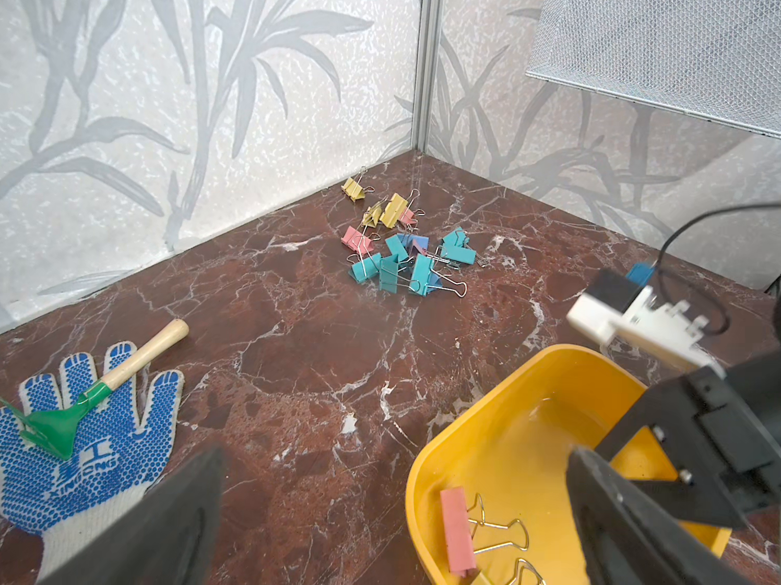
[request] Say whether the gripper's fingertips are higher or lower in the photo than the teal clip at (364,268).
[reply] The gripper's fingertips are lower in the photo.
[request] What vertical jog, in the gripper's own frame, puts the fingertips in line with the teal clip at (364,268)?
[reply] Move 13.7 cm down.
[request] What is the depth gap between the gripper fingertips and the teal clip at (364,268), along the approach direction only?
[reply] 38.5 cm along the approach axis.
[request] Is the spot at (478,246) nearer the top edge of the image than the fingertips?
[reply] Yes.
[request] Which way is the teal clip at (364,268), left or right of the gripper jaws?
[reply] It's left for the teal clip at (364,268).
